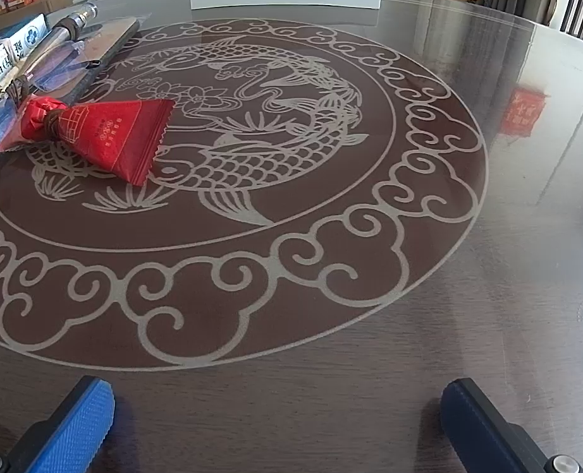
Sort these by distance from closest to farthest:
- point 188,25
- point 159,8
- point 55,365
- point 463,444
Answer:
1. point 463,444
2. point 55,365
3. point 188,25
4. point 159,8

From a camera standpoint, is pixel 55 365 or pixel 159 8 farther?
pixel 159 8

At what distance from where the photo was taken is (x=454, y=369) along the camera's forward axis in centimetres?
11.9

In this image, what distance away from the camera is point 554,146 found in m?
0.218

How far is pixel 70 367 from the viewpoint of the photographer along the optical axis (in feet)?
0.371

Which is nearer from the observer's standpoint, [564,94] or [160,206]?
[160,206]

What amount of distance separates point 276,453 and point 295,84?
21.2cm

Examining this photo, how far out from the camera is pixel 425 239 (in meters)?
0.156

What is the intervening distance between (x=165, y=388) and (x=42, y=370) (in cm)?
4.8

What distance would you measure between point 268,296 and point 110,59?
0.831 ft

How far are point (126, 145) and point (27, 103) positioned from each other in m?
0.087

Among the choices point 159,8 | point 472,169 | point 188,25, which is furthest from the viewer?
point 159,8

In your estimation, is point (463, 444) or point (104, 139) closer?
point (463, 444)

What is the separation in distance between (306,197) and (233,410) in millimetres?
95

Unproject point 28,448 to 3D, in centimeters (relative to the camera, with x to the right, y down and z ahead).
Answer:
(-5.8, 4.6, 6.2)

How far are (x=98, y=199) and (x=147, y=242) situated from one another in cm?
4.1

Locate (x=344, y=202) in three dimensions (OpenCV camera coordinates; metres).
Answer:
(0.023, -0.015, 0.168)

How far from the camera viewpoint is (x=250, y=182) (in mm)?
174

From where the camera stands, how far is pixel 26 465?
0.185ft

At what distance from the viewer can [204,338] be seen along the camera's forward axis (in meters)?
0.124

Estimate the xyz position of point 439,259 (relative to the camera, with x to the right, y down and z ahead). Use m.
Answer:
(0.060, 0.008, 0.150)

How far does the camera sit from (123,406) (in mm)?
106

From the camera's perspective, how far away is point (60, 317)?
0.125 metres
